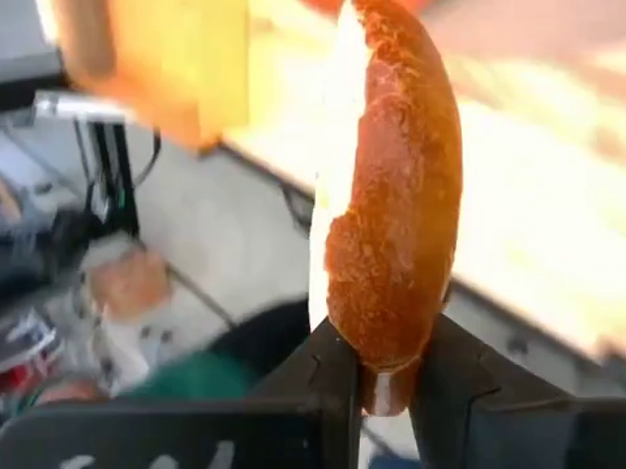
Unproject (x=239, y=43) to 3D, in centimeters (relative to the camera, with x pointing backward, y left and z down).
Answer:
(-41.3, 7.0, -18.3)

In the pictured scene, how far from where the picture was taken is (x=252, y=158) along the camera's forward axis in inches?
19.25

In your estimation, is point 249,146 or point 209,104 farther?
point 249,146

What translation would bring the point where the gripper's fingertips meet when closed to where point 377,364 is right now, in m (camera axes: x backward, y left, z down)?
(0.030, 0.006, 0.004)

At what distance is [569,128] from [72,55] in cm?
55.3

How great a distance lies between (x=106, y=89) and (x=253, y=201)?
4.333ft

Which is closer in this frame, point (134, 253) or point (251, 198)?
point (251, 198)

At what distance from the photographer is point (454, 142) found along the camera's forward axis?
68 millimetres

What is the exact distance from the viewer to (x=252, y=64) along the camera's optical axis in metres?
0.430

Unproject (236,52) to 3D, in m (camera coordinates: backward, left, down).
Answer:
(-0.416, 0.073, -0.175)

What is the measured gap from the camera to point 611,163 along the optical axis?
0.260m

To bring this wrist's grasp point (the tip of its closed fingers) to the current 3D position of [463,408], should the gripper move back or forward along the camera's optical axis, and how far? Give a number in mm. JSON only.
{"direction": "back", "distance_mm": 48}

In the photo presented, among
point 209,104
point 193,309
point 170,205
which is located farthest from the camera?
point 193,309

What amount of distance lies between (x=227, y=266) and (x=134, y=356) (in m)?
1.339

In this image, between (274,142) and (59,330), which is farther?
(59,330)

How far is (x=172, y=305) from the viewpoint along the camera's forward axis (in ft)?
9.388

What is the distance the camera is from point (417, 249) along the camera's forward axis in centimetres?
7.1

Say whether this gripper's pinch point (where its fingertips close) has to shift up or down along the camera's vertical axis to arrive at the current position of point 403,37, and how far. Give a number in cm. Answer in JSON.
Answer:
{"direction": "up", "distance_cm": 5.3}

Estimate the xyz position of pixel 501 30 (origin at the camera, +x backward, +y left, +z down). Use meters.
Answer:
(-0.269, -0.124, -0.134)

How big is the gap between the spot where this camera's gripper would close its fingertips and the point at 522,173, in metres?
0.243

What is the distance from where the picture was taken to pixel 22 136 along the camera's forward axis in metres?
3.089

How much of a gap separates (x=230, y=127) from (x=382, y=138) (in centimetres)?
40.6

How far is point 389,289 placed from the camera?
0.240 feet

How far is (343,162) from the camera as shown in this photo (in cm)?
7.2

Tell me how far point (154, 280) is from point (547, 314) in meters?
2.687

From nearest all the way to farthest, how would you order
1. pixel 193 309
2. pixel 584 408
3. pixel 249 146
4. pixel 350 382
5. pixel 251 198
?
pixel 584 408 < pixel 350 382 < pixel 249 146 < pixel 251 198 < pixel 193 309
